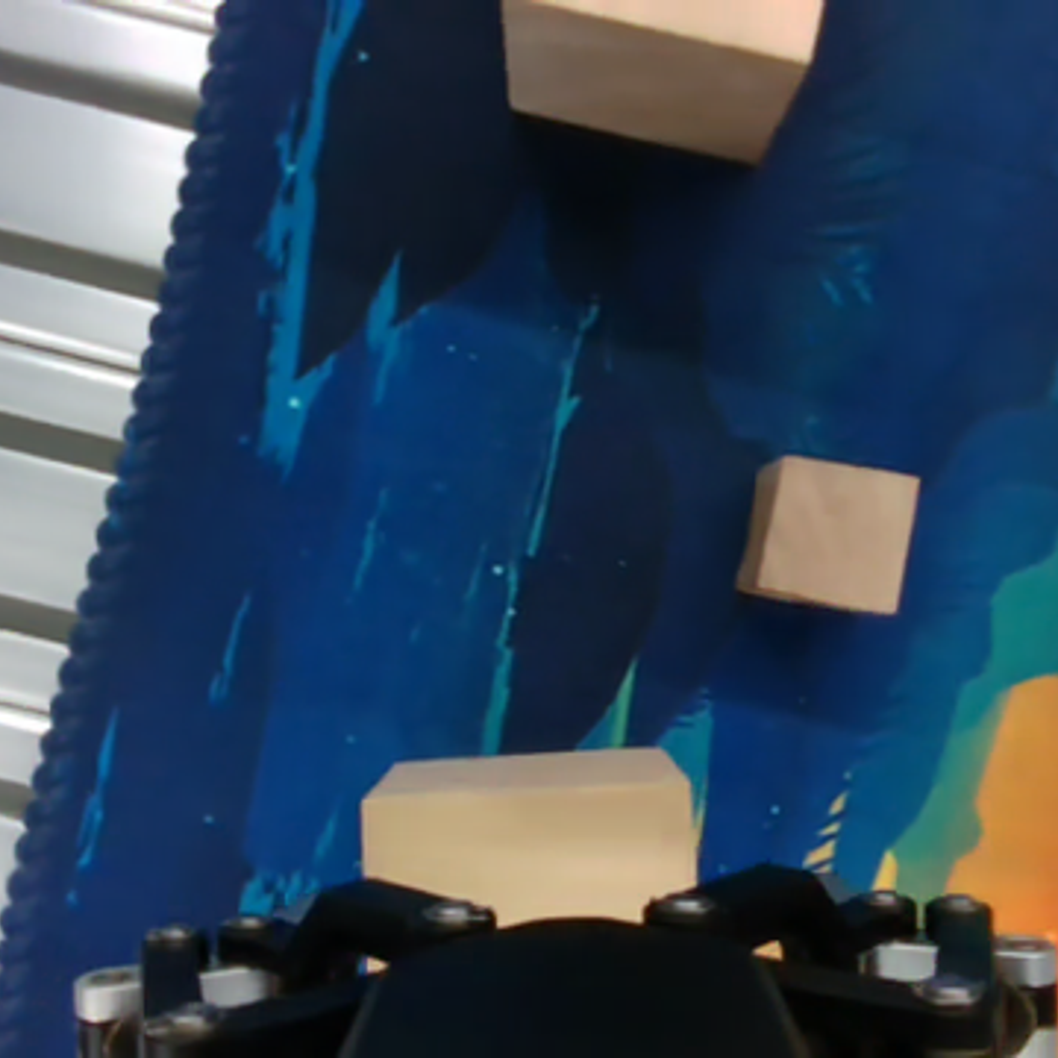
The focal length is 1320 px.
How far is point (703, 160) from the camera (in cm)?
30.6
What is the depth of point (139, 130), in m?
0.30
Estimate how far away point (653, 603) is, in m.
0.30
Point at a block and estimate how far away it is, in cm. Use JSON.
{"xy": [551, 836], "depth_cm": 24.0}
